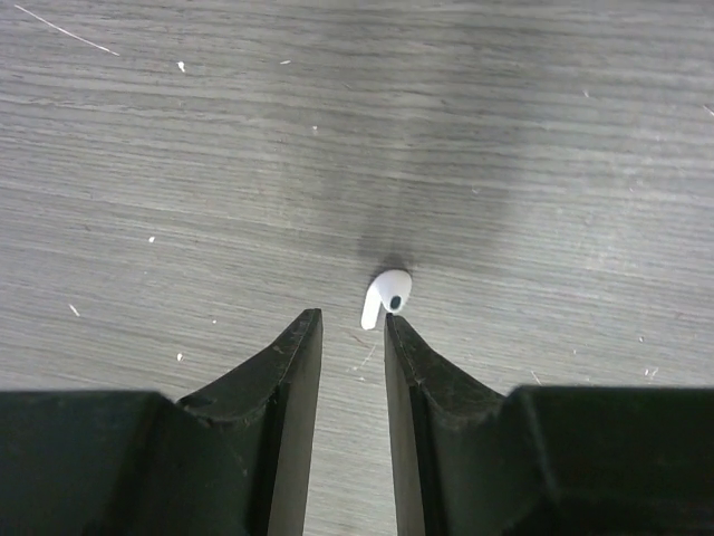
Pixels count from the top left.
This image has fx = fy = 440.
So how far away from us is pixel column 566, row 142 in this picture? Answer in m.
0.135 meters.
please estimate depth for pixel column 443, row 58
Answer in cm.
13.0 centimeters.
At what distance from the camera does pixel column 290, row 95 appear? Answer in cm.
14.3 centimeters.
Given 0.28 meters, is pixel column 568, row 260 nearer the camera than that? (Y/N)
Y.
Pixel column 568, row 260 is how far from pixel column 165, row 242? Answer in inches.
6.2 inches.
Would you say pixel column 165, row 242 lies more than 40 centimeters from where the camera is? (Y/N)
N.
